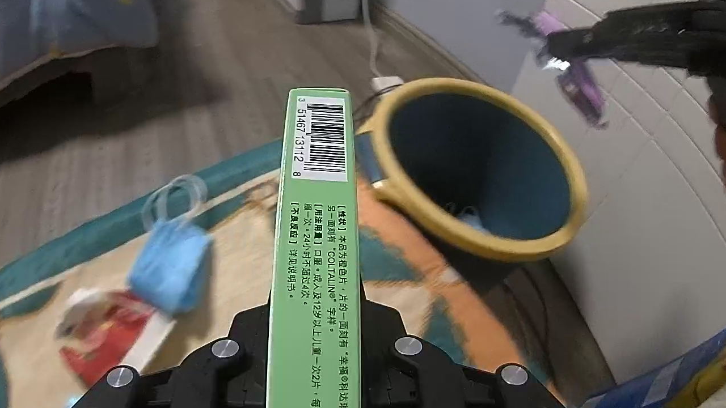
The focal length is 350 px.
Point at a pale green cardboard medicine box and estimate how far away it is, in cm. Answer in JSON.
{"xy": [313, 328], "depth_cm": 6.8}
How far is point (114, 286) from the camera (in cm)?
25.4
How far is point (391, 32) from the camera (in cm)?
106.3
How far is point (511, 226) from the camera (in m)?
0.453
